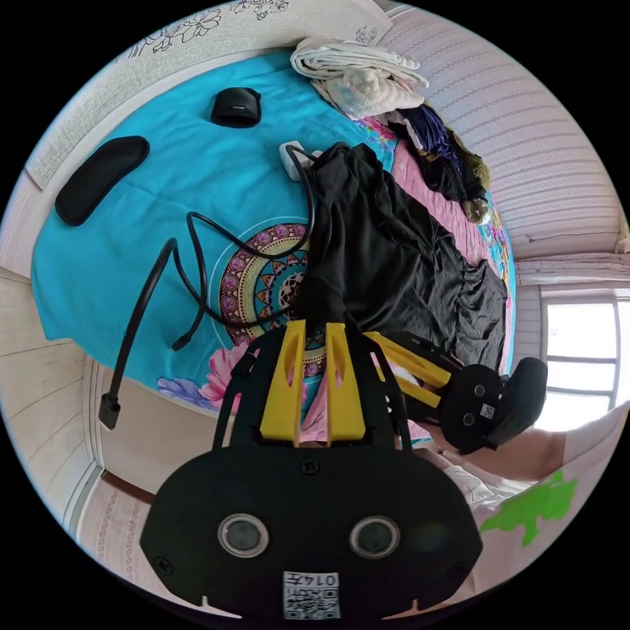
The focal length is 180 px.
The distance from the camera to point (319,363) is 0.270 m.
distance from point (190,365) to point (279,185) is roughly 0.291 m
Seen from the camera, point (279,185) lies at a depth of 0.238 m.
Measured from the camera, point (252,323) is 0.229 m away.
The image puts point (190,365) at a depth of 0.199 m.
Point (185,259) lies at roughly 0.187 m from the camera.
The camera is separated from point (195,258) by 0.194 m.
